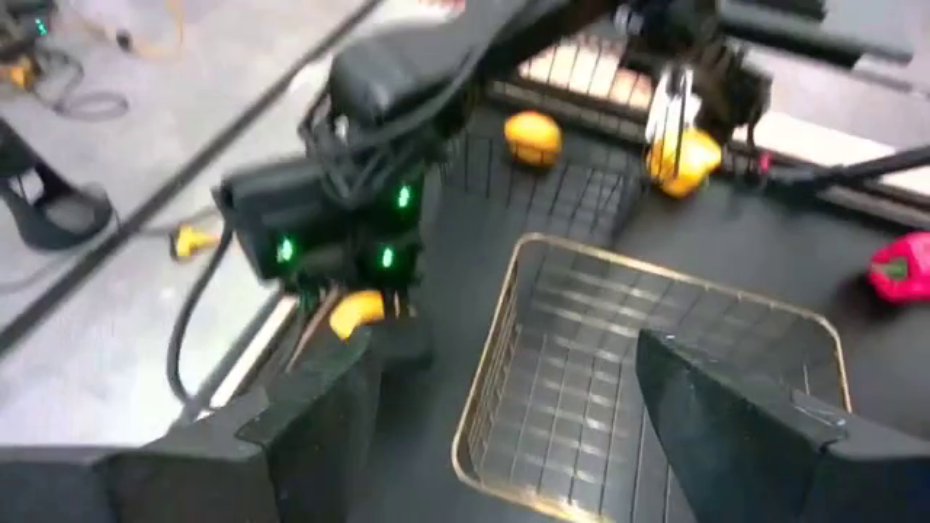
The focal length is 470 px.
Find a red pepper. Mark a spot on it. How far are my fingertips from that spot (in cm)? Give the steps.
Where the fingertips would meet: pixel (512, 348), depth: about 11.0 cm
Red pepper: pixel (898, 270), depth: about 54.6 cm
Forward = object depth - fingertip depth = 54.6 - 11.0 = 43.6 cm
Right of the fingertips: about 49.4 cm
Down from the fingertips: about -1.3 cm
Total distance = sqrt(forward^2 + right^2 + down^2) = sqrt(43.6^2 + 49.4^2 + (-1.3)^2) = 65.9 cm
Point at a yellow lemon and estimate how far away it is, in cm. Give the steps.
Location: (531, 130)
Edges: (506, 139), (561, 139)
Size in pixels = 561 - 506 = 55 px
True size: about 7.3 cm
Distance from the camera = focal length * true size / size in pixels = 470 * 7.3 / 55 = 62.4 cm
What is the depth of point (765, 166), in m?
0.645
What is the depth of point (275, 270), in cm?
29.6
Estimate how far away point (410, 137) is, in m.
0.270
